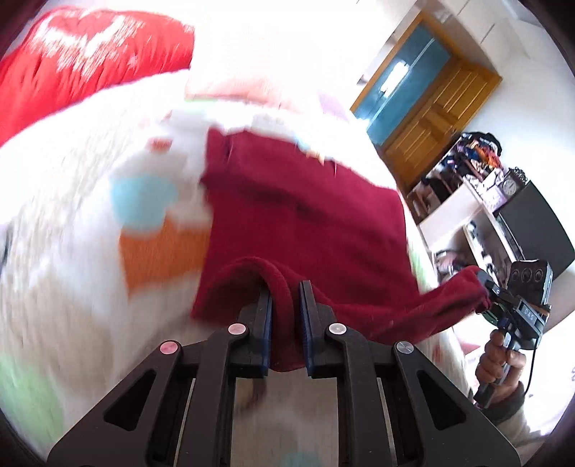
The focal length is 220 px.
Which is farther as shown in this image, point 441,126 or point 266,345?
point 441,126

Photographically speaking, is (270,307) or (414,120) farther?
(414,120)

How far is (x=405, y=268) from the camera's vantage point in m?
0.342

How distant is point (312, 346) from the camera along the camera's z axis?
2.66 inches

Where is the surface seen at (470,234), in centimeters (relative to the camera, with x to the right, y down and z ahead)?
(134.5, -0.7, 117.9)

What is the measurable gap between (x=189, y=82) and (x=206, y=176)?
0.300m

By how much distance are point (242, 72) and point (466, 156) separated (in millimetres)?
2143

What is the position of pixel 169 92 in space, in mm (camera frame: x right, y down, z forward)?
(-277, -343, 395)

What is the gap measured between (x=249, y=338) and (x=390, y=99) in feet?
11.357

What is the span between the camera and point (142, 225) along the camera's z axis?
0.687 ft

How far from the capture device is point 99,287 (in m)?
0.147

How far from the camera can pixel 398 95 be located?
2405mm

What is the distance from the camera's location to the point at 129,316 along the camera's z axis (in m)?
0.151

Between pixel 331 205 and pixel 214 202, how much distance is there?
17.6cm

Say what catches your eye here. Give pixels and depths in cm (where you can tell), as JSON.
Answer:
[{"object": "maroon garment", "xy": [306, 216], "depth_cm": 30.4}, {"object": "patterned bed cover", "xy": [72, 216]}]

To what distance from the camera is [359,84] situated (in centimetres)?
209.2

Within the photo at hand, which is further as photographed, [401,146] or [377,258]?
[401,146]

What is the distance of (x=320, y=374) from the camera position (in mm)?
61
